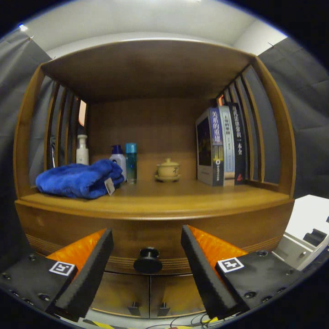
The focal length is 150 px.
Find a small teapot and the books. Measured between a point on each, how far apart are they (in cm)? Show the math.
Small teapot: pixel (167, 170), depth ≈ 48.1 cm
Books: pixel (222, 146), depth ≈ 37.1 cm
Gap in the image plane ≈ 16.0 cm
Depth gap = 48.1 - 37.1 = 11.0 cm
Distance = sqrt(gap in the image plane^2 + depth gap^2) = sqrt(16.0^2 + 11.0^2) = 19.4 cm
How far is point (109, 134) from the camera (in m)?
0.589
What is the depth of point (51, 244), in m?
0.219
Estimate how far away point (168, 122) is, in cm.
57.1
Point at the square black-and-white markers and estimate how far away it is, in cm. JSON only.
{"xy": [231, 264], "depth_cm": 6.1}
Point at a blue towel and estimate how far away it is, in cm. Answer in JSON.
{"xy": [79, 178], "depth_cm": 26.5}
